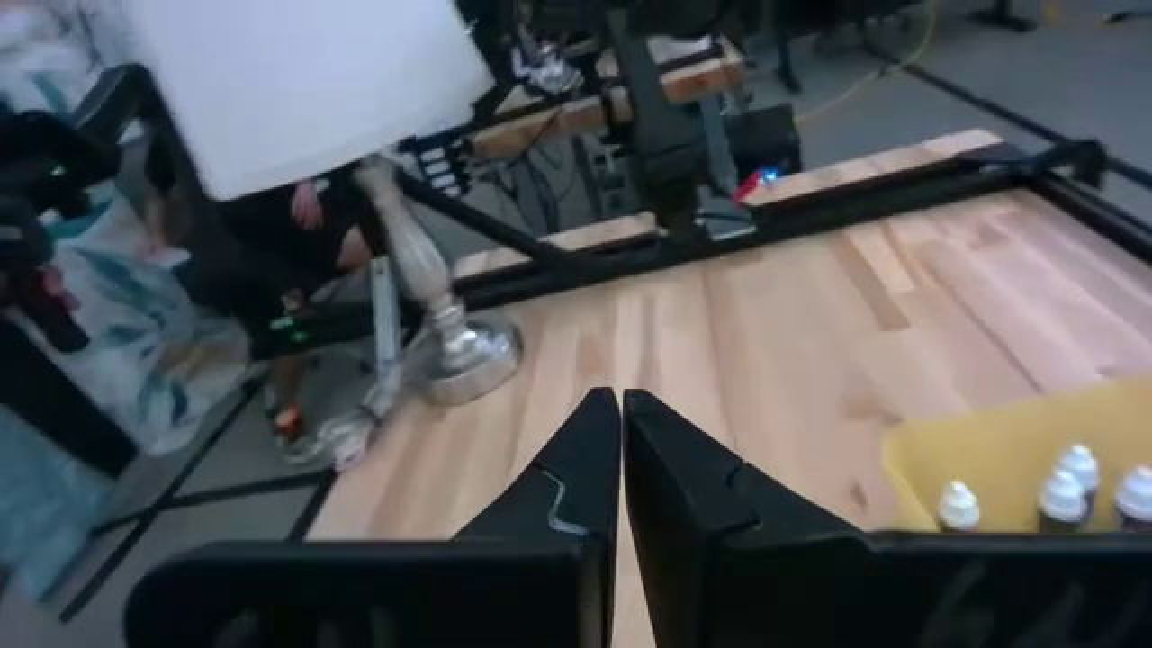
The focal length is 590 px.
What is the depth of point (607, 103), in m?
1.575
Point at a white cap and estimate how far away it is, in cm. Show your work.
Location: (1062, 495)
Opposite edges: (1059, 518), (1071, 473)
Size in the image = √((1071 - 1059)² + (518 - 473)²) = 47 px
Actual size ≈ 2.4 cm
Distance from the camera = focal length · actual size / size in the image = 590 · 2.4 / 47 = 30.1 cm
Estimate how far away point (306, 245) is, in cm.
219.9
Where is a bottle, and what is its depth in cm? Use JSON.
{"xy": [1134, 494], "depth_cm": 29.1}
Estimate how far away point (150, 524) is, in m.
2.049
